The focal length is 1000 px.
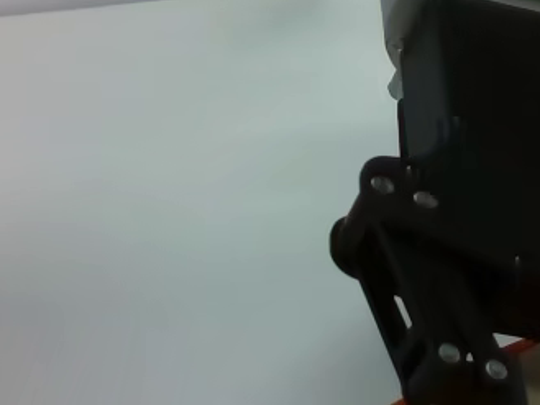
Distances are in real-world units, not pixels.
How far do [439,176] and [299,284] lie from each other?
26.7cm

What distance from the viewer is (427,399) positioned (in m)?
0.221

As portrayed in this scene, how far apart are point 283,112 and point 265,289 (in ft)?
0.560

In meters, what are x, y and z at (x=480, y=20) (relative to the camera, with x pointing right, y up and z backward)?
(0.063, 0.054, -0.297)

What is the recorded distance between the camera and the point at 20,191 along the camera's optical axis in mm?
600

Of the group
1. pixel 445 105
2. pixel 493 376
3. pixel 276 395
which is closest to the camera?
pixel 493 376

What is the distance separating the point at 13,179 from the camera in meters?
0.610

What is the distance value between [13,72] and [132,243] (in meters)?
0.231

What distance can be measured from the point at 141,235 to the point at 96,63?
211 millimetres

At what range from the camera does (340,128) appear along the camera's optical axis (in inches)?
24.50

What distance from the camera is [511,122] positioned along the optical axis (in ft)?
0.875

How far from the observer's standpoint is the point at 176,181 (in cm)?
59.3

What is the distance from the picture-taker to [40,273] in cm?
53.7

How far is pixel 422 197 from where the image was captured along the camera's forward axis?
0.792ft

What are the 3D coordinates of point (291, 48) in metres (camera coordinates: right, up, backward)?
(0.015, 0.111, -0.714)

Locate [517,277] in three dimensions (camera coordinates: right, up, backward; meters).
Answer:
(0.058, -0.018, -0.232)

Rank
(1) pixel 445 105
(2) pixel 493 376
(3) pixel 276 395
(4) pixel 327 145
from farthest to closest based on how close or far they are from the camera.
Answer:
(4) pixel 327 145
(3) pixel 276 395
(1) pixel 445 105
(2) pixel 493 376

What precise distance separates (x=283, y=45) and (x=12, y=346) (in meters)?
0.321

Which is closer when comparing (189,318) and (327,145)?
(189,318)

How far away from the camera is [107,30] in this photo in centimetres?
76.1

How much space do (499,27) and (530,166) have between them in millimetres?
59

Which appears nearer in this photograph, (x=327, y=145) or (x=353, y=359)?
(x=353, y=359)

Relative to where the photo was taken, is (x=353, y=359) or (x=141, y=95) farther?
(x=141, y=95)
